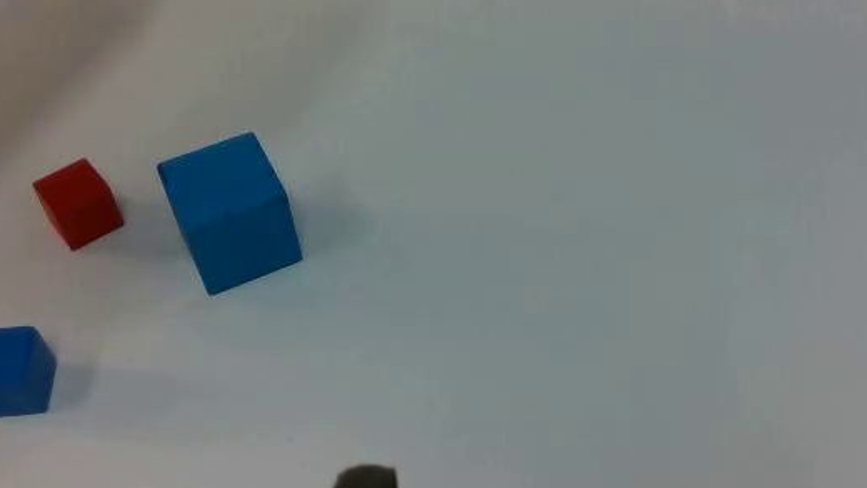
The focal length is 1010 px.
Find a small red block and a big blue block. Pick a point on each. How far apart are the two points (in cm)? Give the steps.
Small red block: at (79, 200), depth ≈ 50.1 cm
Big blue block: at (227, 195), depth ≈ 46.9 cm
Offset across the image ≈ 7.9 cm
Depth offset = 50.1 - 46.9 = 3.2 cm
Total distance = √(offset across the image² + depth offset²) = √(7.9² + 3.2²) = 8.5 cm
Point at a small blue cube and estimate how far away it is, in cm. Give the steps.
Pixel: (7, 367)
Edges: (3, 329), (10, 416)
Size in pixels = √((10 - 3)² + (416 - 329)²) = 87 px
True size ≈ 3.8 cm
Depth = focal length · true size / size in pixels = 1010 · 3.8 / 87 = 44.1 cm
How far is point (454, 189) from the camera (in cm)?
53.4
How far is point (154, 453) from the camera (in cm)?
43.8
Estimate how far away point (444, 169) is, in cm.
54.5
